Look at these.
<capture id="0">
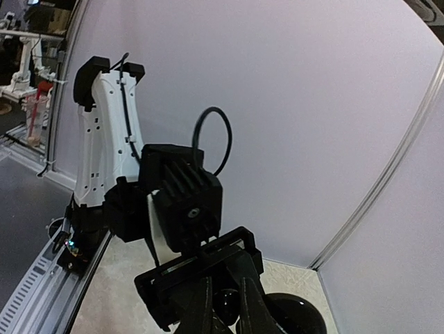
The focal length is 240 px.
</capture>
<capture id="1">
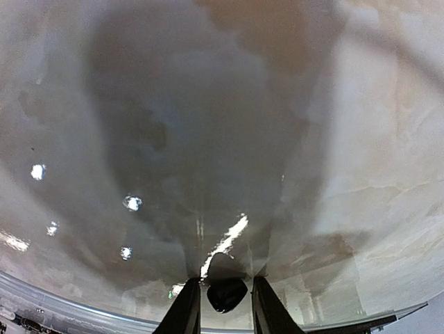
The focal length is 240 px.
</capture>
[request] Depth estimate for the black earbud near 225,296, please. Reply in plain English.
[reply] The black earbud near 225,296 has a depth from the camera of 8.7 cm.
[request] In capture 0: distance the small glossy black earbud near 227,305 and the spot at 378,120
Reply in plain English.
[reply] The small glossy black earbud near 227,305 and the spot at 378,120 sit about 72.2 cm from each other.
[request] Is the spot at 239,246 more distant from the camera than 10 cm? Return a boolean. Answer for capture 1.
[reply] false
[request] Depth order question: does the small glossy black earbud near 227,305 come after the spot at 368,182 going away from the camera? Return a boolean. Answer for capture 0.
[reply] false
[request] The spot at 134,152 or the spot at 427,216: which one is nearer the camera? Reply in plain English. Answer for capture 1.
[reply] Looking at the spot at 134,152 and the spot at 427,216, the camera sits closer to the spot at 134,152.
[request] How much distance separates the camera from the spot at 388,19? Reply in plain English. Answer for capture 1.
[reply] The camera is separated from the spot at 388,19 by 3.0 cm.
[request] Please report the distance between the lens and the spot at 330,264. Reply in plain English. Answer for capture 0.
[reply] The range from the camera to the spot at 330,264 is 76.5 cm.
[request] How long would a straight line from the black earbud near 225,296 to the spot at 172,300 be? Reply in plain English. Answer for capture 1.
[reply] Between the black earbud near 225,296 and the spot at 172,300, the distance is 4.3 cm.
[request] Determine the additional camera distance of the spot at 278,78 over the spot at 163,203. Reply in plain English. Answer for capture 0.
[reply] The extra depth of the spot at 278,78 over the spot at 163,203 is 44.7 cm.
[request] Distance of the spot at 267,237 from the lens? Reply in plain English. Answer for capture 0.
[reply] In camera coordinates, the spot at 267,237 has a depth of 76.9 cm.
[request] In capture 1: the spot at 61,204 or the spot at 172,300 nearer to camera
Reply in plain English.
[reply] Comparing the spot at 61,204 and the spot at 172,300, the smaller distance from the camera belongs to the spot at 61,204.
